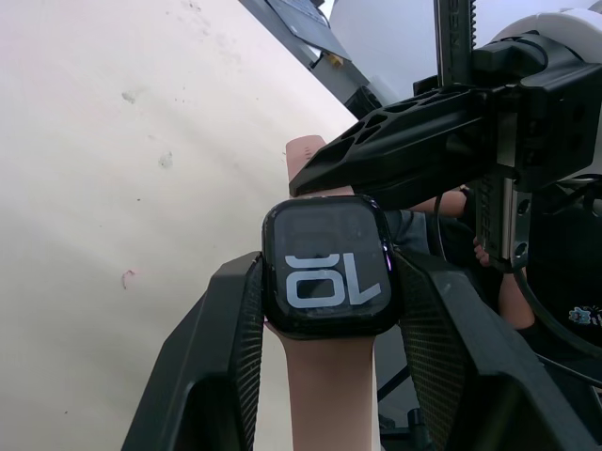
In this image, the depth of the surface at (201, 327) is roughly 6.5 cm.
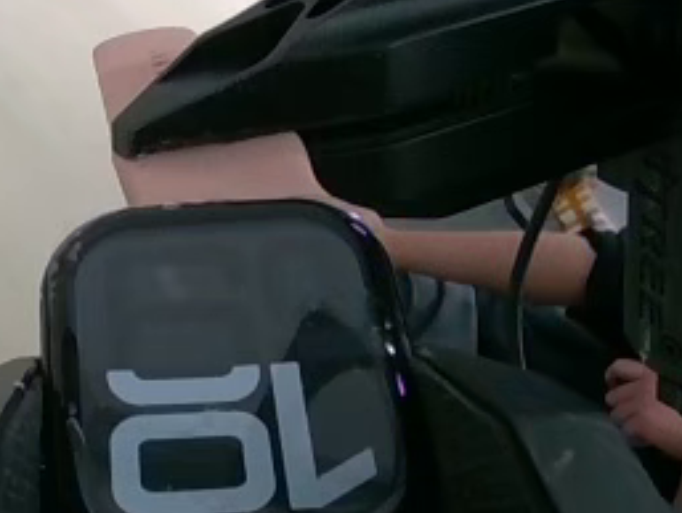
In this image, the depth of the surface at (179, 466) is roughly 8.8 cm.
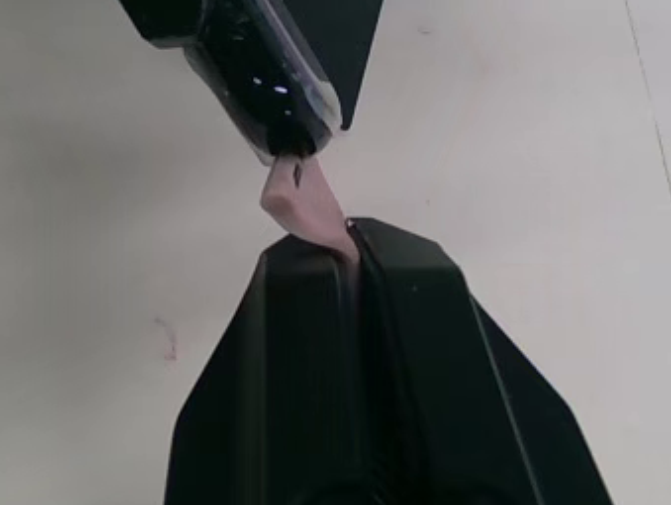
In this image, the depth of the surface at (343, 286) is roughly 7.9 cm.
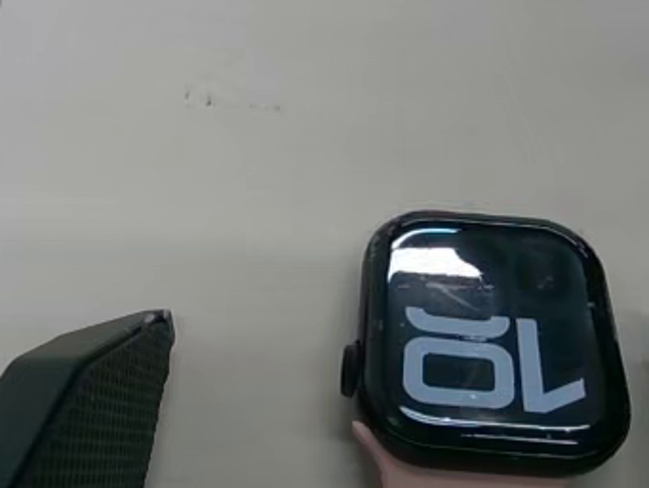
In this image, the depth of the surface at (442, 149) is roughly 12.5 cm.
